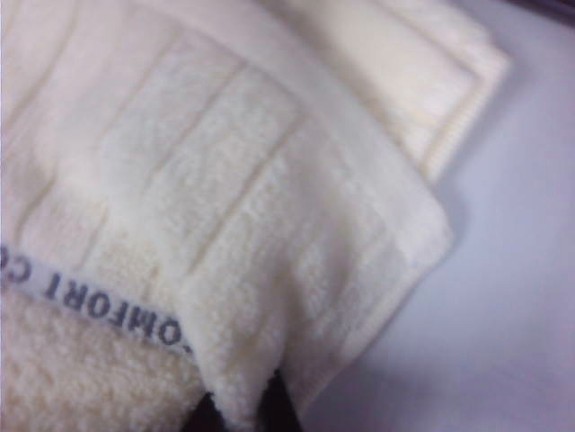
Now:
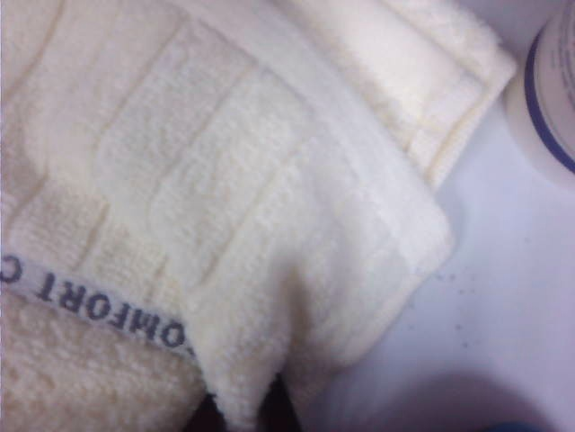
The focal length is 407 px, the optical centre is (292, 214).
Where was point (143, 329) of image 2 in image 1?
moved
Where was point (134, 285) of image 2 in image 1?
moved
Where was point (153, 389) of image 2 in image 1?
moved
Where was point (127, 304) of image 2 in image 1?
moved
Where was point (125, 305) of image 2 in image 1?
moved
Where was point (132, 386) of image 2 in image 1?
moved
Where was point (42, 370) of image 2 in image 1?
moved
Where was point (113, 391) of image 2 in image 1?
moved
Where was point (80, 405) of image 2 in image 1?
moved
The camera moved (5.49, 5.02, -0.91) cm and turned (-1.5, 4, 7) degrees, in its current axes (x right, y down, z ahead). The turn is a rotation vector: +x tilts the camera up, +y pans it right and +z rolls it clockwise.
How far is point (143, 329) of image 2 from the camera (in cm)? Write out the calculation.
In image 1: it moved, so can't triangulate
Depth by eye ≈ 9.5 cm
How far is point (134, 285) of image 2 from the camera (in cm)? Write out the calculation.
In image 1: it moved, so can't triangulate
Depth by eye ≈ 9.7 cm
